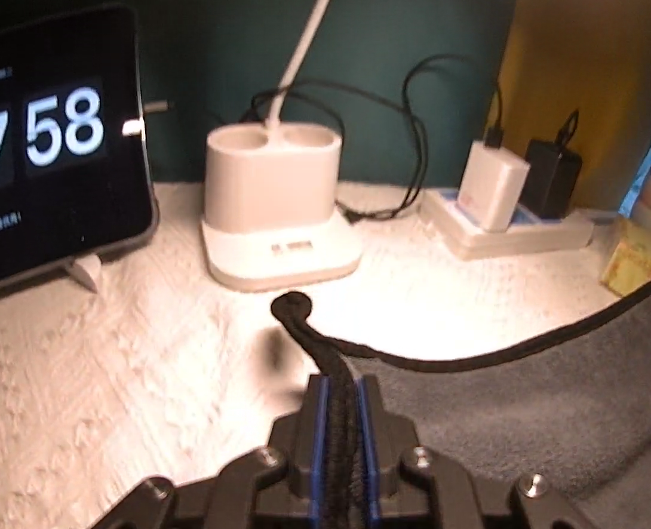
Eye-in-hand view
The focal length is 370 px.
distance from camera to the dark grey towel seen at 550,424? Approximately 12.5 centimetres
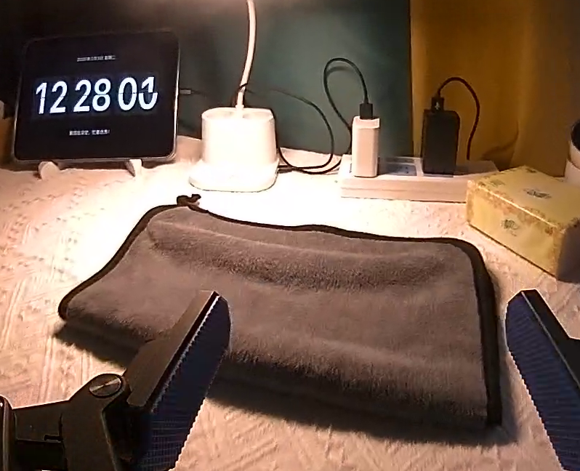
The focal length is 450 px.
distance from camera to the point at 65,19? Approximately 58.4 centimetres
